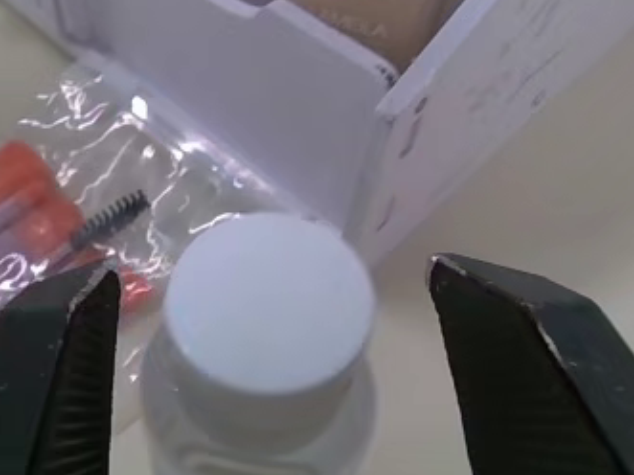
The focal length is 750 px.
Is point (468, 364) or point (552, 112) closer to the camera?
point (468, 364)

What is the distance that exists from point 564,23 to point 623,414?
0.508ft

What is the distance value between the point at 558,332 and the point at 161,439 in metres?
0.051

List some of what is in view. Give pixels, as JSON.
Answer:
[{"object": "short clear bottle", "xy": [263, 410]}]

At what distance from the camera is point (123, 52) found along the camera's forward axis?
0.214 m

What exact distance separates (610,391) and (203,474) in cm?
5.0

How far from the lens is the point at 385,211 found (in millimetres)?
183

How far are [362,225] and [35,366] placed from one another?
119 millimetres

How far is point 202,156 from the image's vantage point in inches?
8.37

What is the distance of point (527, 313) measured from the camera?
0.250 ft

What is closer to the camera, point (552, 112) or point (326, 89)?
point (326, 89)

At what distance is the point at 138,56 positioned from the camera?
0.686ft

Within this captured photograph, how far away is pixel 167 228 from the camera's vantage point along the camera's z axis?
0.667 feet

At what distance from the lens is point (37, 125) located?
21.8 cm

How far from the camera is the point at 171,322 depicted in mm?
79

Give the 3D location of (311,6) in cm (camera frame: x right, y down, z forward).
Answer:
(-0.1, -5.3, 17.1)

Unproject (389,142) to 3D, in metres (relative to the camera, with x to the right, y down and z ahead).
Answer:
(0.014, -0.019, 0.156)
